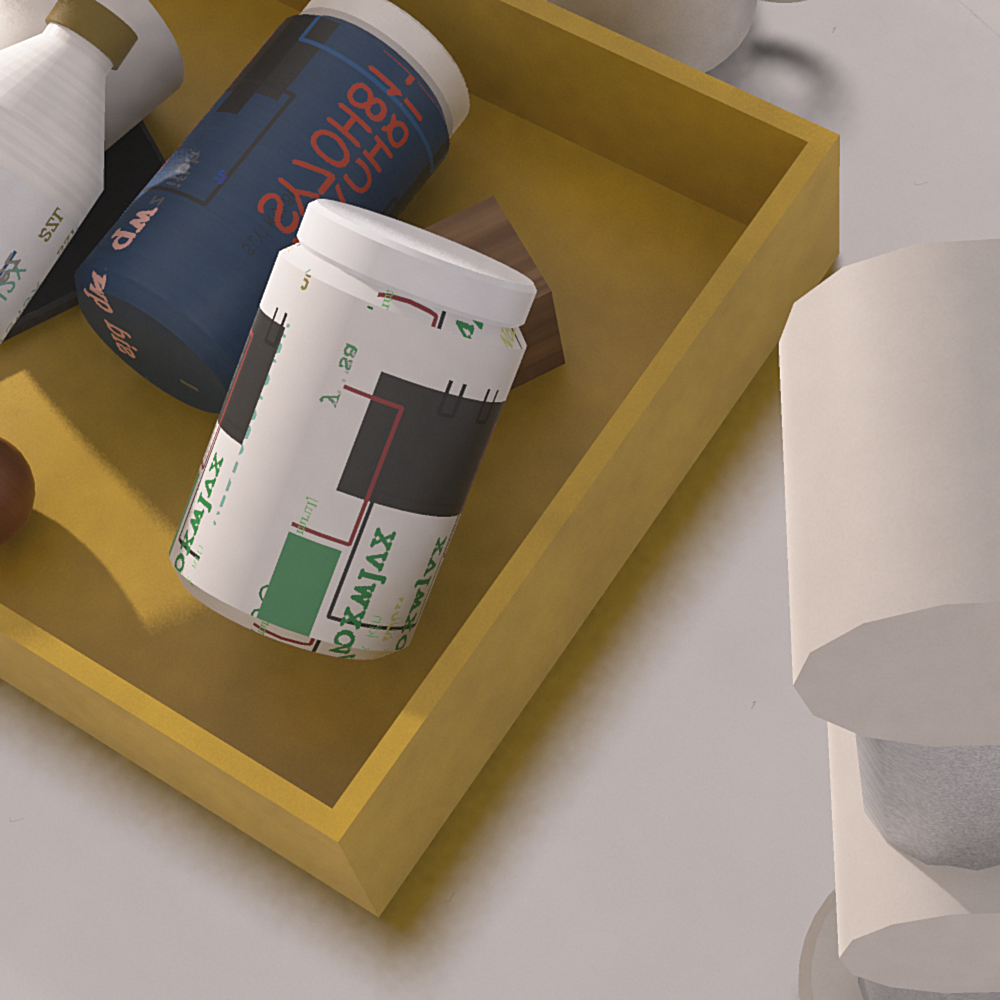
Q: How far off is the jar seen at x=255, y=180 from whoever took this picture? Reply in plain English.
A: The jar seen at x=255, y=180 sits about 84.8cm away.
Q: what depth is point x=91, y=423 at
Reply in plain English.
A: 90.2cm, roughly.
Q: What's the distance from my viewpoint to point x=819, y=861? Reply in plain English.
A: Roughly 79.3cm from the viewpoint.
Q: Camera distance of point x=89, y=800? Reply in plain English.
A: It's about 83.5cm away.
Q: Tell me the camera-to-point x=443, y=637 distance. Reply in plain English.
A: Somewhere near 84.4cm.
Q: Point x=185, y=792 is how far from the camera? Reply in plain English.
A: Approximately 82.7cm.
